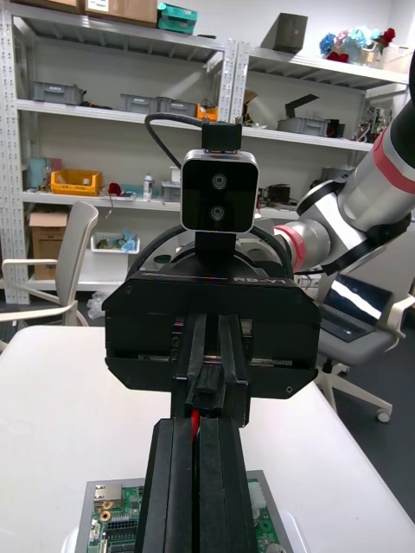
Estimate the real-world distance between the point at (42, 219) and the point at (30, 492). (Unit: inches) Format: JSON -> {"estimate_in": 89.6}
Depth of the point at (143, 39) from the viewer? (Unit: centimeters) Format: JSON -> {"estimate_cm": 223.1}
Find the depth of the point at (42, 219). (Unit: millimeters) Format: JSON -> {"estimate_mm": 2436}
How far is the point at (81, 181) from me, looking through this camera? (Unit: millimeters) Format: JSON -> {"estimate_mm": 2654}
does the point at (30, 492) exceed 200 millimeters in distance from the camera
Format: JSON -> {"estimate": true}
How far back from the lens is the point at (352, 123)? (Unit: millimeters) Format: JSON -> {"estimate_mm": 3032}
